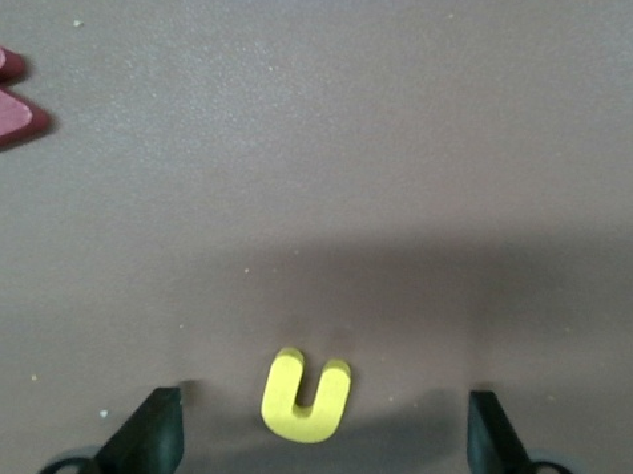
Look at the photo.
Work out how far the surface at 596,274 is from the camera's viewpoint.
Answer: ~5.8 inches
Estimate the real-world distance between the surface at 197,134 and the surface at 468,136.
Answer: ~3.1 inches
What is the depth value of the surface at 197,134?
Answer: ~6.0 inches
Find the distance between the surface at 507,401 and the camera.
Answer: ~6.1 inches
